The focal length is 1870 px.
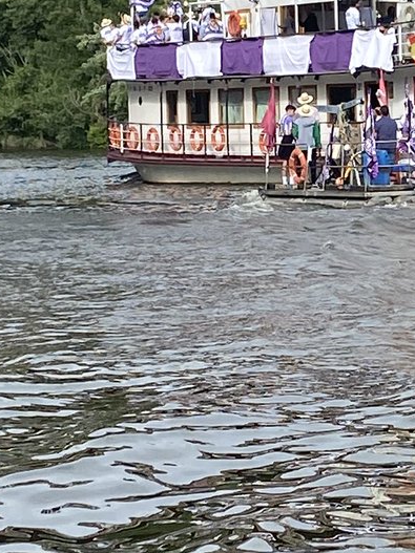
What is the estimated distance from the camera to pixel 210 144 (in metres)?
49.0

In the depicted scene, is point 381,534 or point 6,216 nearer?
point 381,534

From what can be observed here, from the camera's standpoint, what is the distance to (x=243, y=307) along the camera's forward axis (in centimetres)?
1995

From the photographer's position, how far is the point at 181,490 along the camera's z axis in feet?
35.1

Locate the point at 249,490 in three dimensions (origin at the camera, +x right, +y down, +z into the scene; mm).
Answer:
(239, 1213, 10626)

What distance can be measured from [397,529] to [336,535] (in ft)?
1.04

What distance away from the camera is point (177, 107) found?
51.2m

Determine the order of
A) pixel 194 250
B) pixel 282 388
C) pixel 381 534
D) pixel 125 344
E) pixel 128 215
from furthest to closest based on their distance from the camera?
pixel 128 215 → pixel 194 250 → pixel 125 344 → pixel 282 388 → pixel 381 534

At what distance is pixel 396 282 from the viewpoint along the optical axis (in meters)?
22.1

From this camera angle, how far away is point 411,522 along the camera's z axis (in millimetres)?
9659

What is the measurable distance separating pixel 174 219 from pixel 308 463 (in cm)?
2493

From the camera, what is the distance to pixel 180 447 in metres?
12.0

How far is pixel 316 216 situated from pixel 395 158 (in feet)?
15.9

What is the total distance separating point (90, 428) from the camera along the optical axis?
42.3 feet

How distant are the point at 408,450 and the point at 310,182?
96.7 ft

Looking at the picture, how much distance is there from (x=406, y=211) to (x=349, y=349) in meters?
18.2

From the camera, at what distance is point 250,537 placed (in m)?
9.53

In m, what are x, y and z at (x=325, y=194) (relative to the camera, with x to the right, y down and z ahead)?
(2.37, -1.65, 37.68)

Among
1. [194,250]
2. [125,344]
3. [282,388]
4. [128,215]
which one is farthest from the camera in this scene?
[128,215]

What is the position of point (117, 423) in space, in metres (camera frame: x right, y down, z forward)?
(-0.62, 1.01, 12.99)

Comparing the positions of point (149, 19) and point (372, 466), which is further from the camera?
point (149, 19)

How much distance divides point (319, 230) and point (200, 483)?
67.1 feet

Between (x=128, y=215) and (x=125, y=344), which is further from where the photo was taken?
(x=128, y=215)
